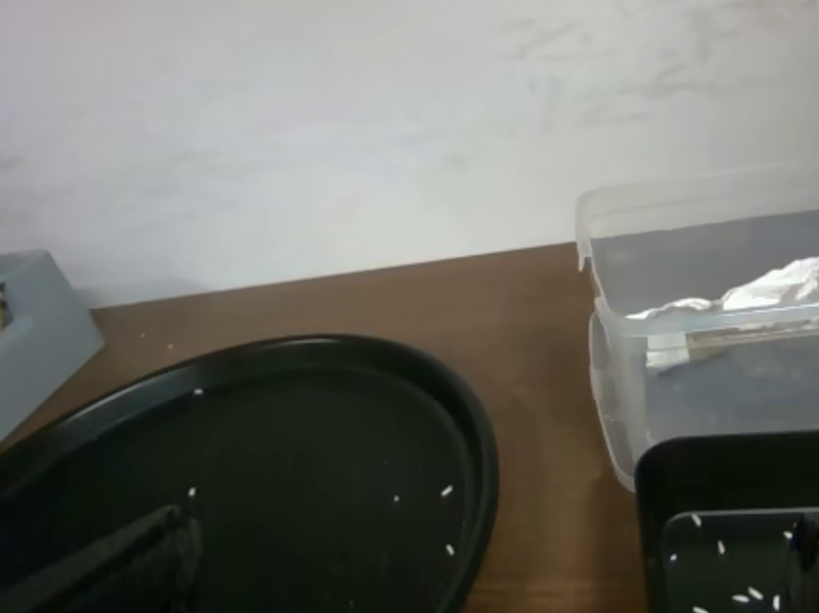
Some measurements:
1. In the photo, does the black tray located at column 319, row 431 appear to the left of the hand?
yes
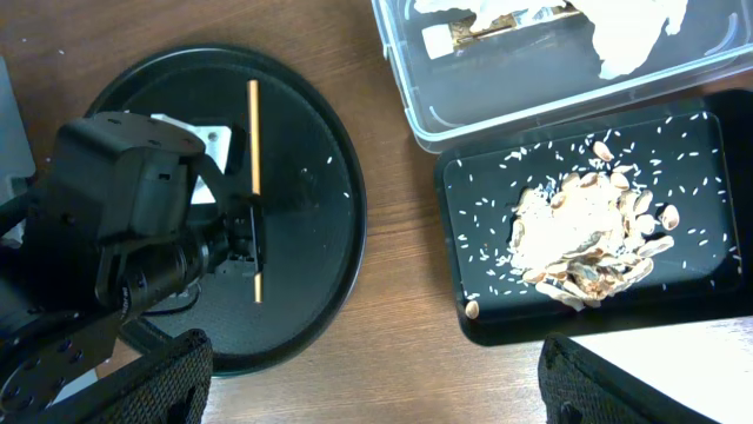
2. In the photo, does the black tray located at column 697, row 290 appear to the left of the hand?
no
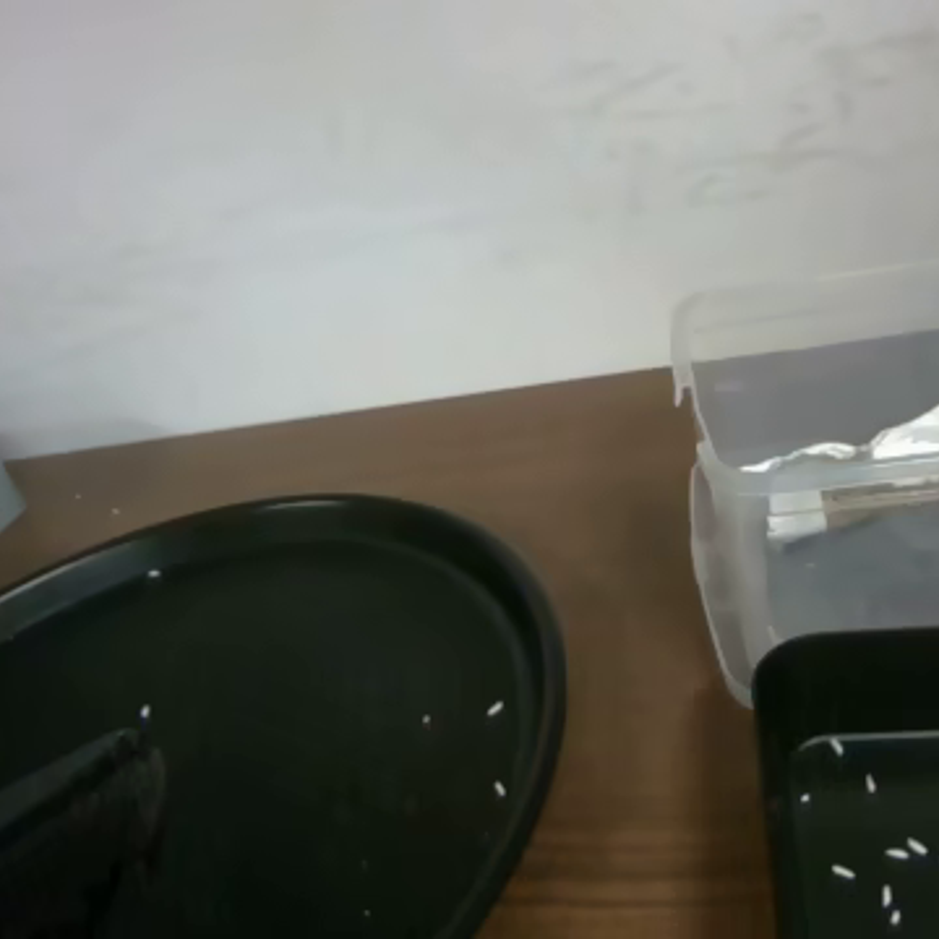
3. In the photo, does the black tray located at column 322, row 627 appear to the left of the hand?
yes
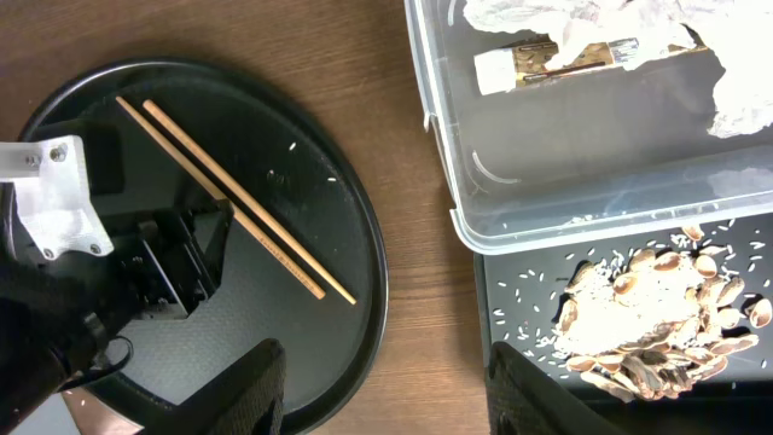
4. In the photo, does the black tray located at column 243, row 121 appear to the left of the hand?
yes
